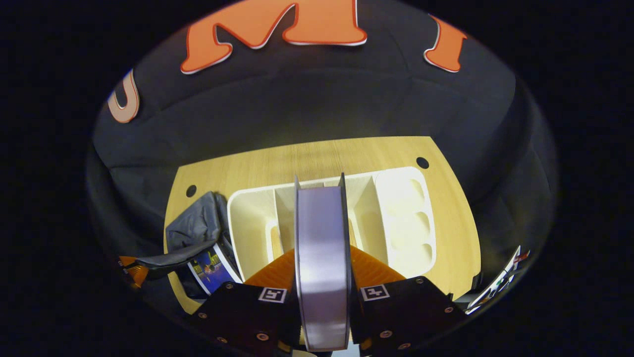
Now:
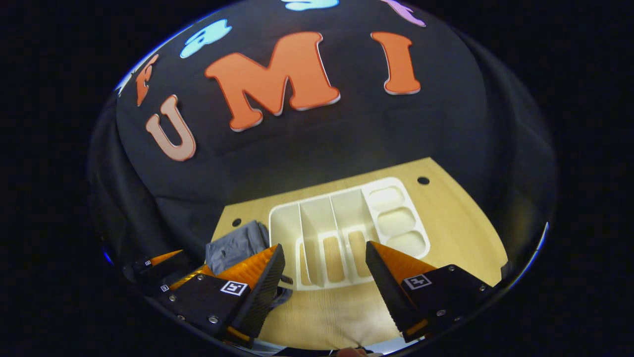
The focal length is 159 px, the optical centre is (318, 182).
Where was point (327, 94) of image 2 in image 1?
[347, 34]
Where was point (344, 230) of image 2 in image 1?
hidden
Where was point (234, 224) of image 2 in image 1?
[188, 193]
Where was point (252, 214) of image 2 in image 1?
[209, 181]
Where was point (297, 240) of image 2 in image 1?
[267, 225]
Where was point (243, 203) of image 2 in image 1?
[200, 164]
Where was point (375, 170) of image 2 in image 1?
[368, 137]
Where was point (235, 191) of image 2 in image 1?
[188, 152]
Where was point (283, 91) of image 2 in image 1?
[278, 19]
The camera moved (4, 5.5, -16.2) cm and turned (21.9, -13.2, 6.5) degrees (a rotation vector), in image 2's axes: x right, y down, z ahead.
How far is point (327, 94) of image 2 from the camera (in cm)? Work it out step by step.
Same point in image 1: (347, 34)
Lens distortion: too large to triangulate
Depth ~ 40.3 cm
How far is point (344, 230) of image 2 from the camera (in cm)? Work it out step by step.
Same point in image 1: hidden, so can't triangulate
Depth ~ 49.7 cm
